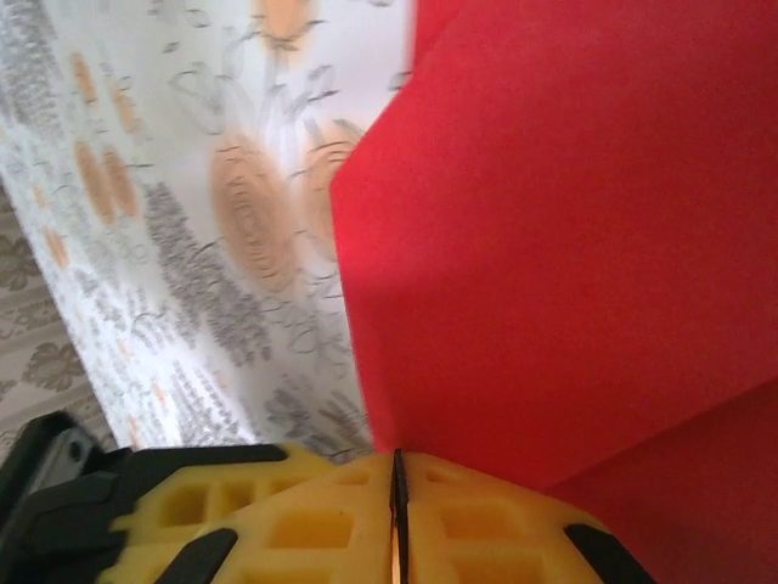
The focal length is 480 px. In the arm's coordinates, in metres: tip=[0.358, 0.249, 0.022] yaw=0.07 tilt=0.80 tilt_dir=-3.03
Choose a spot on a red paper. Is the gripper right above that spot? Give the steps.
Red paper: pixel (554, 207)
Where the gripper would land: (435, 443)
Offset right in the image ≈ 0.021 m
Offset up in the image ≈ 0.056 m
Image right, in the arm's axes = (cos(yaw), sin(yaw)) = (cos(0.07), sin(0.07)) = (0.998, 0.070)
Image up, in the arm's axes = (-sin(yaw), cos(yaw)) = (-0.070, 0.998)
Move = offset right × image right + offset up × image up = 0.021 × (0.998, 0.070) + 0.056 × (-0.070, 0.998) = (0.017, 0.057) m
Target = tip + move = (0.358, 0.249) + (0.017, 0.057) = (0.375, 0.306) m
Length of the move = √(0.017² + 0.057²) = 0.059 m
Lined up (within 0.02 m)? 0.059 ≥ 0.02, so no
